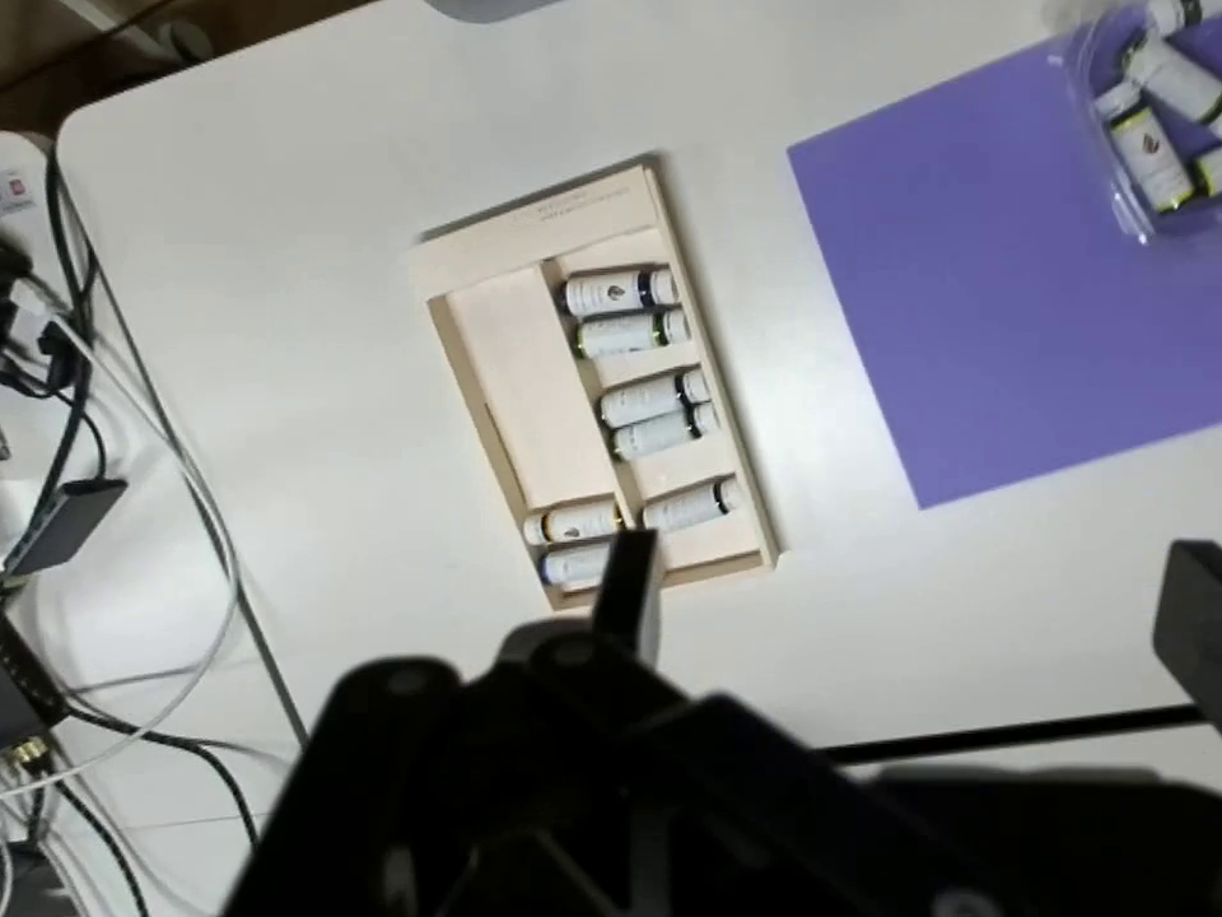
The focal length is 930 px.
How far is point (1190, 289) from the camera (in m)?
0.574
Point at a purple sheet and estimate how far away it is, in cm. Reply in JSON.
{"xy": [1066, 345], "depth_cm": 59.7}
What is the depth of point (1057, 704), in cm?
68.3
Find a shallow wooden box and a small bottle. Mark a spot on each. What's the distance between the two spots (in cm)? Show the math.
Shallow wooden box: at (488, 271), depth ≈ 62.6 cm
Small bottle: at (635, 333), depth ≈ 62.2 cm
Offset across the image ≈ 10.8 cm
Depth offset = 62.6 − 62.2 = 0.4 cm
Total distance = √(offset across the image² + depth offset²) = √(10.8² + 0.4²) = 10.8 cm
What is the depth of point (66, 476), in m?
0.767
